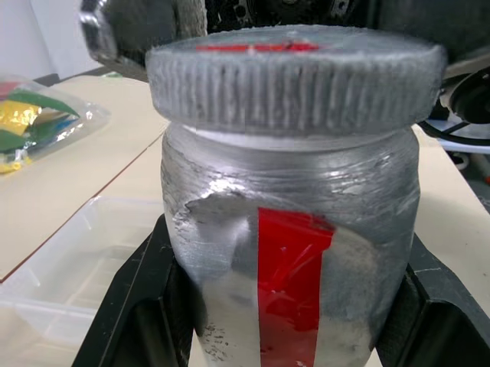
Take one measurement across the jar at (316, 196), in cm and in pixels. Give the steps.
Actual size: about 5.0 cm
Edges: (163, 196), (419, 196)
Apparent size = 419 - 163 = 256 px
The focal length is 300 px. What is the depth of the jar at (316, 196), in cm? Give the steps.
Depth = focal length * actual size / apparent size = 300 * 5.0 / 256 = 5.9 cm
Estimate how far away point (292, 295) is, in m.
0.056
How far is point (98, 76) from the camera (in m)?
0.677
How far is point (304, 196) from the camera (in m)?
0.052
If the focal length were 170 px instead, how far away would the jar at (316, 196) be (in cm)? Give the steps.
Depth = focal length * actual size / apparent size = 170 * 5.0 / 256 = 3.3 cm
